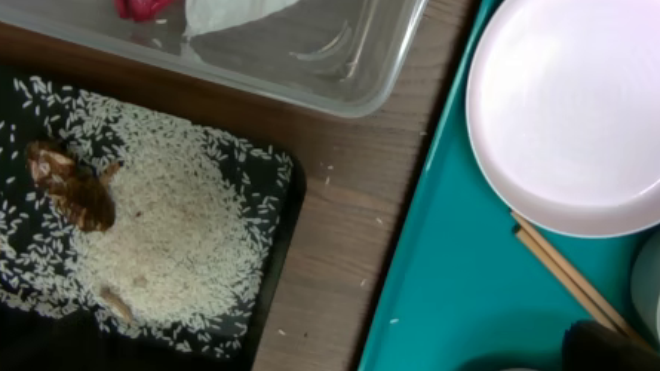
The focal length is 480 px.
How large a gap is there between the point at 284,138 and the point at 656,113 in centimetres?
25.4

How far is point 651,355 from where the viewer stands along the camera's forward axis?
7.6cm

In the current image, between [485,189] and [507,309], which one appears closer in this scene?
[485,189]

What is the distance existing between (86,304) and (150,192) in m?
0.100

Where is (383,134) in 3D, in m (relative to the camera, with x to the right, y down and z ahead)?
(0.036, -0.035, 0.325)

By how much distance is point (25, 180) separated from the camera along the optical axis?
32.5 centimetres

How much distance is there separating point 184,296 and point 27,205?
0.404ft

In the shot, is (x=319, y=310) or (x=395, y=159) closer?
(x=395, y=159)

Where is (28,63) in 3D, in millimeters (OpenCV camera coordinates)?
(-195, -79, 309)

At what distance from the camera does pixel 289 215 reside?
0.333 m

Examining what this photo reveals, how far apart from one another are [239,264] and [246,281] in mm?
13

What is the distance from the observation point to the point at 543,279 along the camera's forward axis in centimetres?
35.1

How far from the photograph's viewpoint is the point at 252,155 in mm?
323

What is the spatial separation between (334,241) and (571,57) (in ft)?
0.662

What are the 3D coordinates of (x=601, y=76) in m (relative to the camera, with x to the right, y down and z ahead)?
(0.181, -0.073, 0.315)

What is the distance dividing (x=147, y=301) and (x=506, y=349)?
0.267 meters

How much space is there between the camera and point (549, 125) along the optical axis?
321mm

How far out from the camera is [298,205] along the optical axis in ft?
1.084

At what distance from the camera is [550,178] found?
1.083 feet

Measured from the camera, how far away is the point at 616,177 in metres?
0.331

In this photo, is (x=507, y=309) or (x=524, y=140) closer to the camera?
(x=524, y=140)
